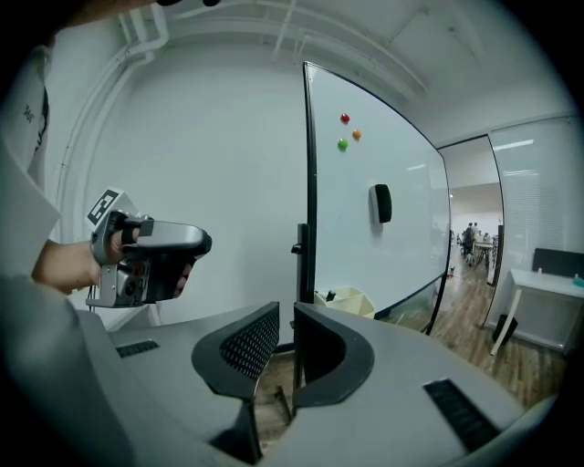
Work out whether the surface at x=401, y=274 or the eraser is the more distant one. It may not be in the frame, in which case answer 'NOT_FOUND'.
=> That would be the surface at x=401, y=274.
Camera distance of the surface at x=376, y=240?
=> 39 cm or so.
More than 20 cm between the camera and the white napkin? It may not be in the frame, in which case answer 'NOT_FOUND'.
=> NOT_FOUND
